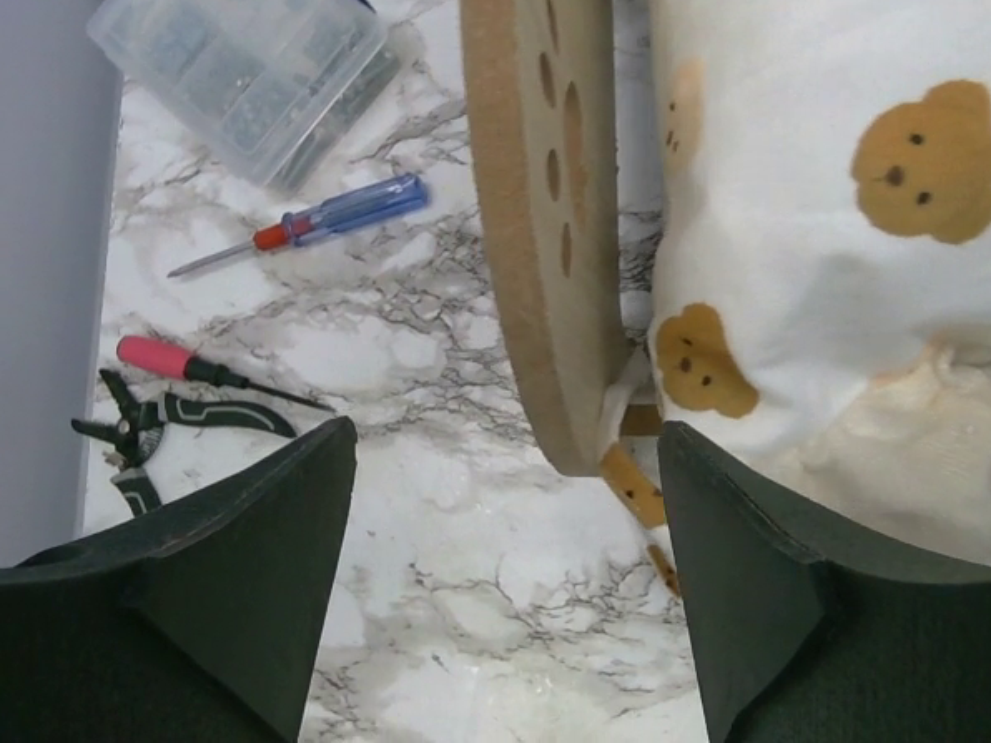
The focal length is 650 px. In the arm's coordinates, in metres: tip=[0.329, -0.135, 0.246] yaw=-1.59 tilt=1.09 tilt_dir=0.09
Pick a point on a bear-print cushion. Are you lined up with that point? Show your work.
Bear-print cushion: pixel (830, 145)
Where the gripper would land if lowered vertically: (548, 446)
Gap right in the image ≈ 0.083 m
Gap up in the image ≈ 0.078 m
Image right, in the arm's axes = (cos(yaw), sin(yaw)) = (cos(-1.59), sin(-1.59)) = (-0.019, -1.000)
Image up, in the arm's axes = (-sin(yaw), cos(yaw)) = (1.000, -0.019)
Move = gap right × image right + gap up × image up = 0.083 × (-0.019, -1.000) + 0.078 × (1.000, -0.019) = (0.076, -0.084) m
New position = tip + move = (0.329, -0.135) + (0.076, -0.084) = (0.405, -0.219) m
Distance to move = √(0.076² + (-0.084)²) = 0.113 m
Lined up (within 0.02 m)? 0.113 ≥ 0.02, so no
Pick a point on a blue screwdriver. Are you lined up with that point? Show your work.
Blue screwdriver: pixel (331, 220)
Where the gripper would land if lowered vertically: (548, 446)
Gap right in the image ≈ -0.174 m
Gap up in the image ≈ 0.157 m
Image right, in the arm's axes = (cos(yaw), sin(yaw)) = (cos(-1.59), sin(-1.59)) = (-0.019, -1.000)
Image up, in the arm's axes = (-sin(yaw), cos(yaw)) = (1.000, -0.019)
Move = gap right × image right + gap up × image up = -0.174 × (-0.019, -1.000) + 0.157 × (1.000, -0.019) = (0.160, 0.171) m
New position = tip + move = (0.329, -0.135) + (0.160, 0.171) = (0.489, 0.036) m
Distance to move = √(0.160² + 0.171²) = 0.234 m
Lined up (within 0.02 m)? 0.234 ≥ 0.02, so no
